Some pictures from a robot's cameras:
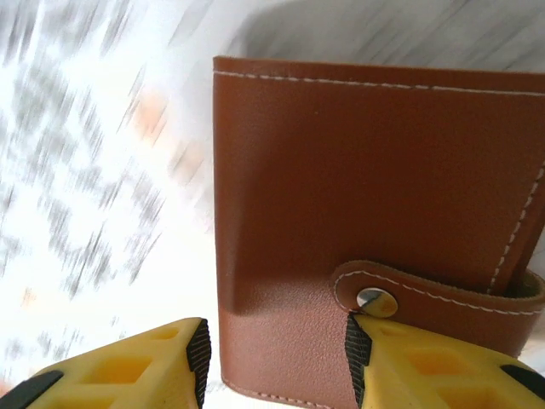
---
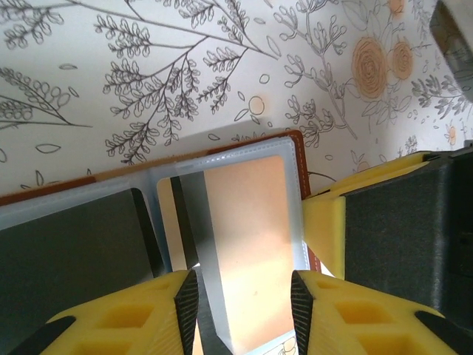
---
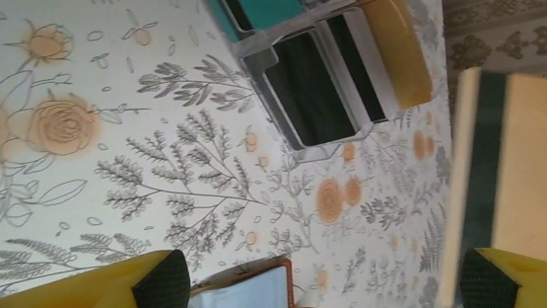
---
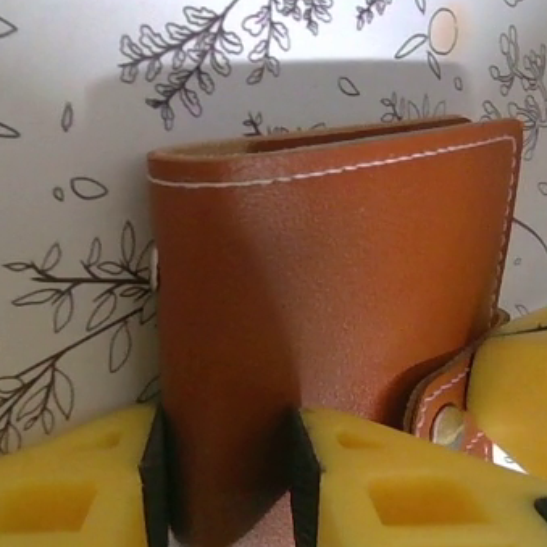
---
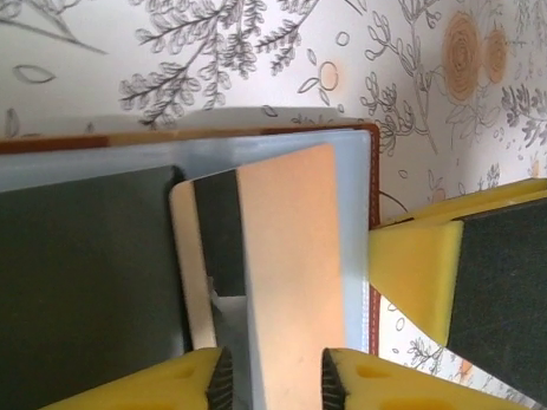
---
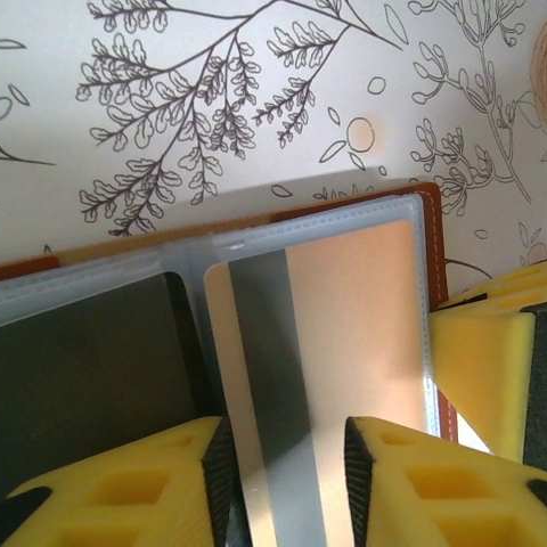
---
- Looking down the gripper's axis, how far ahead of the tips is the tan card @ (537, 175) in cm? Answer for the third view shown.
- 4.7 centimeters.
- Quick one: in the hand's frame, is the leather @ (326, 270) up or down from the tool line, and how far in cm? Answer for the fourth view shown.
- Up by 2.5 centimeters.
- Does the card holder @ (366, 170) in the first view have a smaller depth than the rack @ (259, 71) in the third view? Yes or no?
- Yes.
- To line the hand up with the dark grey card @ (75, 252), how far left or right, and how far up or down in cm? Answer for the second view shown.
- Left by 5.5 centimeters and up by 1.0 centimeters.
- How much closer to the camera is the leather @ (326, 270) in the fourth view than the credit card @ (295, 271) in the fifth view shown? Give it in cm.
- 3.9 centimeters.
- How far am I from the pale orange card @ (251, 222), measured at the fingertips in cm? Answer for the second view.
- 4.0 centimeters.
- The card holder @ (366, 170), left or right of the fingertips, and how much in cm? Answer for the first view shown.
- Right by 1.8 centimeters.
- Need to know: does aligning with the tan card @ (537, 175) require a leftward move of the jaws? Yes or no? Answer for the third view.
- No.
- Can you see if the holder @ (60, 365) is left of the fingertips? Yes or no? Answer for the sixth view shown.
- Yes.
